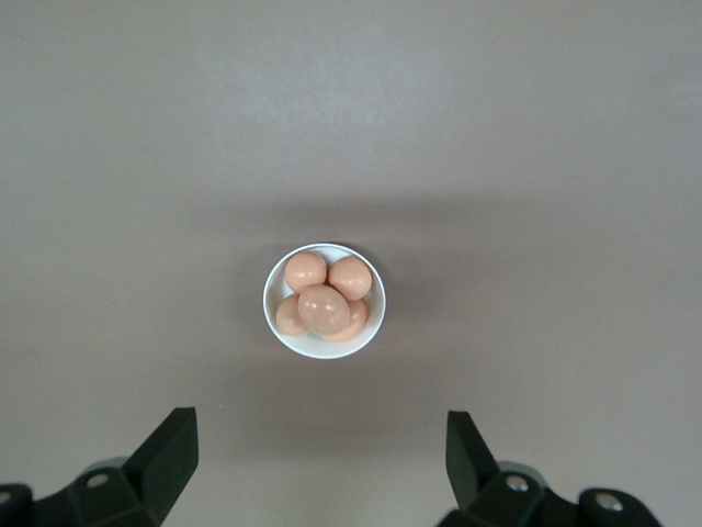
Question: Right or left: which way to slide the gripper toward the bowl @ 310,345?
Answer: left

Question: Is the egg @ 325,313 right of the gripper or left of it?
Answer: left

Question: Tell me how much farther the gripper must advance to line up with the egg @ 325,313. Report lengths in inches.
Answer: 9.0 inches

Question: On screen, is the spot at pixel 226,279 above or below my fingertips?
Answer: above

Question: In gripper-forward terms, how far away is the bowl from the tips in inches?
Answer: 10.4 inches

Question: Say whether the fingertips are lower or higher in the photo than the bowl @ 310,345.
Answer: lower

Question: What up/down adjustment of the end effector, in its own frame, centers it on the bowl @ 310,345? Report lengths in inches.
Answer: 2.1 inches down

